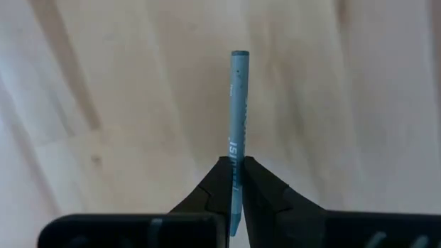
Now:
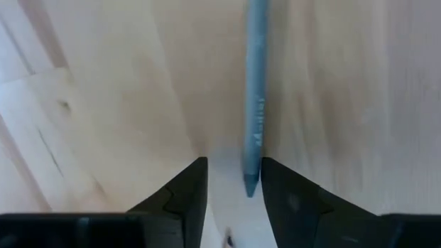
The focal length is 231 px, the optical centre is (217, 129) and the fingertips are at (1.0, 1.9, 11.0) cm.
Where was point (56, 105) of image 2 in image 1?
[89, 160]
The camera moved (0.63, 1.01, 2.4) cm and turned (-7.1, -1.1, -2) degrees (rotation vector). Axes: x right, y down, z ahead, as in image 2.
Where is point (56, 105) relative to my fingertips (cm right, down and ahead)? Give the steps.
In image 1: (89, 160)
Lens distortion: small
Without the rotation = (89, 160) rotated by (7.1, 1.1, 2) degrees = (95, 127)
Shift in x = 95 - 56 = 39 px
Pixels from centre = 95 - 217 = -122 px
Depth = (focal length * move right - pixels from centre * move ahead) / shift = (231 * 0.63 - (-122) * 2.4) / 39 = (145.53 - (-292.8)) / 39 = 438.33 / 39 = 11.2 cm
Right of the camera = (x - centre x) * depth / focal length = (56 - 217) * 11.2 / 231 = -7.8 cm
Down from the camera = (y - centre y) * depth / focal length = (105 - 129) * 11.2 / 231 = -1.2 cm
From the fingertips = (right, down, depth) - fingertips = (-7.8, -1.2, 11.2) - (1.0, 1.9, 11.0) = (-8.8, -3.1, 0.2) cm
Between the fingers? no
